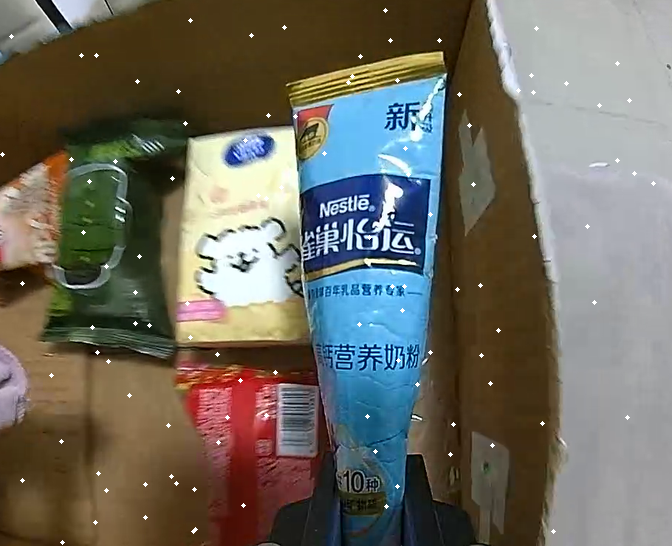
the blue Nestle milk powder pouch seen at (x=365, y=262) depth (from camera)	3.5 in
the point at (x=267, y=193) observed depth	7.6 in
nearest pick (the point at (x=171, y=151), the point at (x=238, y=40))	The point at (x=238, y=40)
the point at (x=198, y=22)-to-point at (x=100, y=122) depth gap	2.0 in
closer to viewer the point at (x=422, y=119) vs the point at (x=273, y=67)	The point at (x=422, y=119)
